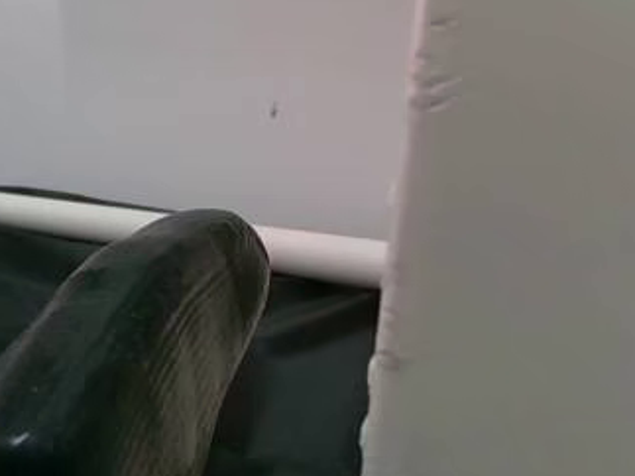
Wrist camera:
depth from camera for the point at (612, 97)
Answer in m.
approximately 0.058 m

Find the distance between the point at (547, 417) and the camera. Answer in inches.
approximately 2.6 in

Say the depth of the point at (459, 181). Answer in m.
approximately 0.060 m

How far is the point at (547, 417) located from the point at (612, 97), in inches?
approximately 1.1 in

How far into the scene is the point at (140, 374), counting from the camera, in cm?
approximately 6.8 cm

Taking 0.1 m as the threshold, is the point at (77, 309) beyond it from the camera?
nope

